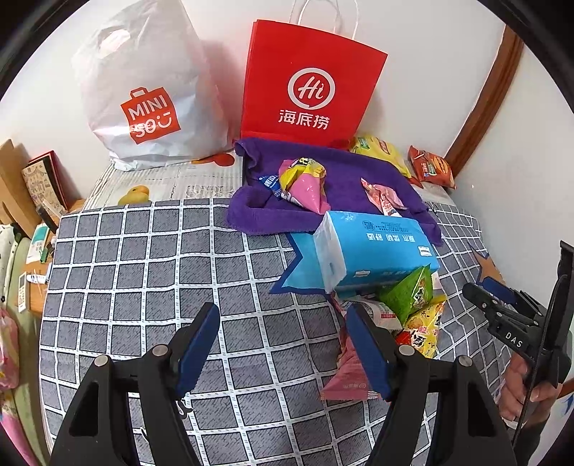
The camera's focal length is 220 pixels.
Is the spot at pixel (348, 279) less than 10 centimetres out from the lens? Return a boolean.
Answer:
false
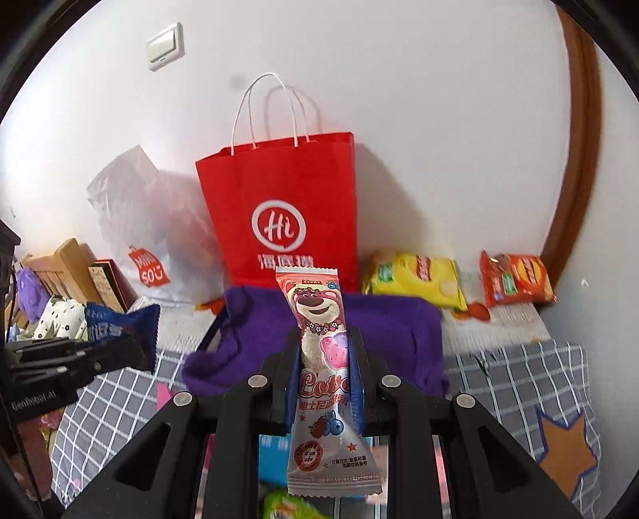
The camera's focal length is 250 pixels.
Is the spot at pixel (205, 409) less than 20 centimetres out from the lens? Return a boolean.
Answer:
true
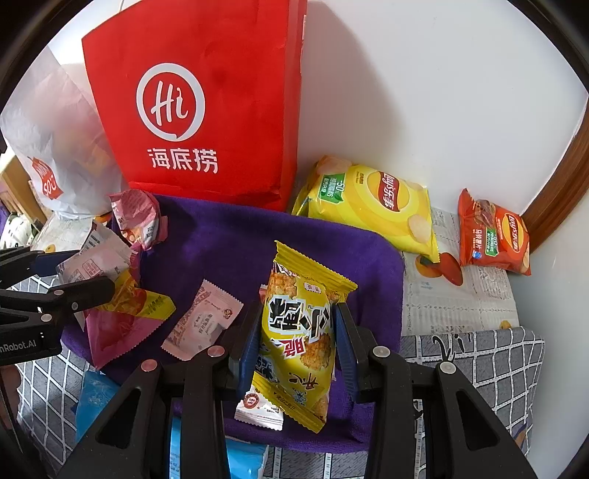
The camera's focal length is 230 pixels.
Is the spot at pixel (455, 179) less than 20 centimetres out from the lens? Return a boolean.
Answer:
false
